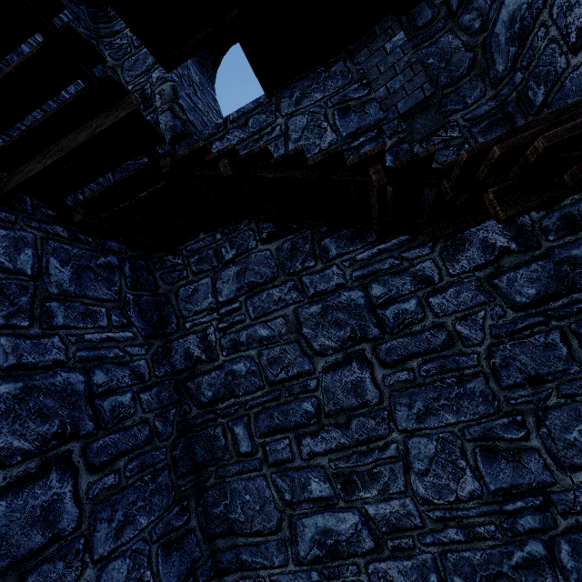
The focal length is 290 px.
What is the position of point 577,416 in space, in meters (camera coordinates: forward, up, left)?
(3.27, -1.40, -3.22)

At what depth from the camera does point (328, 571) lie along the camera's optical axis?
384cm

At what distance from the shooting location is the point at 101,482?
3273 mm

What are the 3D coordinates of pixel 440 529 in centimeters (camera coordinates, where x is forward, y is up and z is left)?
(353, -289, -181)

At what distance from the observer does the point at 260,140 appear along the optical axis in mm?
4914

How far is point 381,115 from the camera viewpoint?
434 cm

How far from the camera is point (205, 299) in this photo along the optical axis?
4.87m

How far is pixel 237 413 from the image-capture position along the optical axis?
4469mm

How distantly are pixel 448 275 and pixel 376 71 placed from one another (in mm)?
3269

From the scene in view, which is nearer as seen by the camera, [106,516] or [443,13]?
[106,516]

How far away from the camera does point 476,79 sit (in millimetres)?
3934

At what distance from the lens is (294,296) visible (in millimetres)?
4418

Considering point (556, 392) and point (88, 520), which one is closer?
point (88, 520)

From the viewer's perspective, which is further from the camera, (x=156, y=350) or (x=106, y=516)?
(x=156, y=350)

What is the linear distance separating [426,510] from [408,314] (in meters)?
2.42

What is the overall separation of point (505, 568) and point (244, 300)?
15.0ft

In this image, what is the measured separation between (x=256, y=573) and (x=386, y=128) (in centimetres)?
666

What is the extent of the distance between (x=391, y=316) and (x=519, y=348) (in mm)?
1499

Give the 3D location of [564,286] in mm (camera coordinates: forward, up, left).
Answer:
(3445, 48, -3235)

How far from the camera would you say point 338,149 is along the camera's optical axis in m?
2.68

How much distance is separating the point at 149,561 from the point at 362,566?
2627 mm

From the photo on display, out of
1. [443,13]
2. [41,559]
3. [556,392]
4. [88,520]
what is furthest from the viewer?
[443,13]

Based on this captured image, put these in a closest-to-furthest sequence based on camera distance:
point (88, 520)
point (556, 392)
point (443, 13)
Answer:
1. point (88, 520)
2. point (556, 392)
3. point (443, 13)
